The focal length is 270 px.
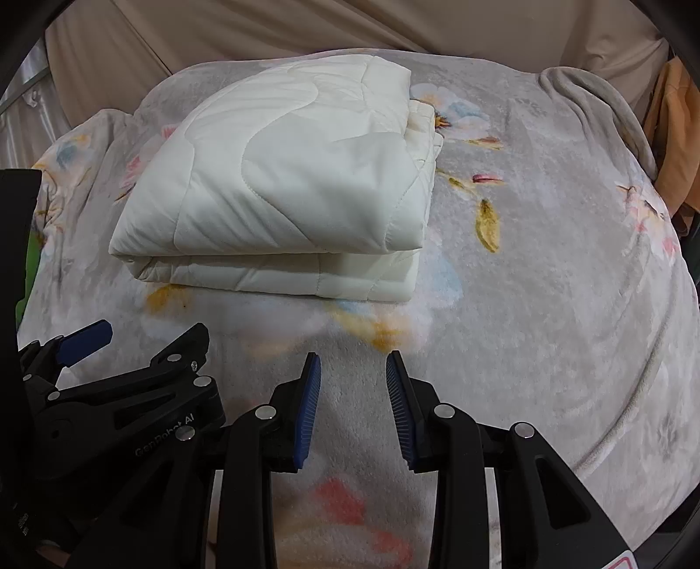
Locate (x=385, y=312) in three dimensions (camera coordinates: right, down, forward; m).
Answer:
(0.026, 0.013, 0.205)

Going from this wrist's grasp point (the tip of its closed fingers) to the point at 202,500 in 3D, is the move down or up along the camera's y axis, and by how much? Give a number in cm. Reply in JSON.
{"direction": "down", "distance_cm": 1.9}

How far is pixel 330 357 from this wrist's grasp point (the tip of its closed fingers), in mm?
69

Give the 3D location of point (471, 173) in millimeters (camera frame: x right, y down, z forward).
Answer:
(139, -140, 270)

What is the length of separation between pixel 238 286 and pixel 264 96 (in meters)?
0.153

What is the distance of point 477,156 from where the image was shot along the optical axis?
0.288 m

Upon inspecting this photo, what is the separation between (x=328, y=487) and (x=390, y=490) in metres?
0.041

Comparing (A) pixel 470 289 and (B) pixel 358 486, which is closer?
(B) pixel 358 486

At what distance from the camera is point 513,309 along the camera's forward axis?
19.6 cm

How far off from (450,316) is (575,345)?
0.127 meters

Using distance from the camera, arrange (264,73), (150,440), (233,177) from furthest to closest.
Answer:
(264,73)
(233,177)
(150,440)

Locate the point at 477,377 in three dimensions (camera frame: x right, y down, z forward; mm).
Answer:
(93, 61, 178)

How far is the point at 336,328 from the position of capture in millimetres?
205

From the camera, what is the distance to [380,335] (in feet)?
0.655

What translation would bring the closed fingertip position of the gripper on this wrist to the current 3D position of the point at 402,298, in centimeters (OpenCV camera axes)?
(3.4, -3.4, 5.6)

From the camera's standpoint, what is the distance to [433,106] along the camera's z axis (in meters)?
0.331

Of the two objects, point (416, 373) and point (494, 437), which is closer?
point (494, 437)

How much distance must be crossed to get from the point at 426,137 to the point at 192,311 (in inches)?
9.94

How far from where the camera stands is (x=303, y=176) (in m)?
0.126

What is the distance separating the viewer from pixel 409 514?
5.31 inches

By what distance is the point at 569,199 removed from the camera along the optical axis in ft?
0.828

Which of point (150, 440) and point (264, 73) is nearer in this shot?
point (150, 440)

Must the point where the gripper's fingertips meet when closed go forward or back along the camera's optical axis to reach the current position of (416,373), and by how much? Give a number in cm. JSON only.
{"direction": "forward", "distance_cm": 5.6}

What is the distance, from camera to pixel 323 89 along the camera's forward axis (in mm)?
164

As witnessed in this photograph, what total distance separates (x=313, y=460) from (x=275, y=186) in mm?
171

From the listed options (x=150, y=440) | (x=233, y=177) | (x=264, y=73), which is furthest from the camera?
(x=264, y=73)

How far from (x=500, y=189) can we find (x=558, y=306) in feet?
0.479
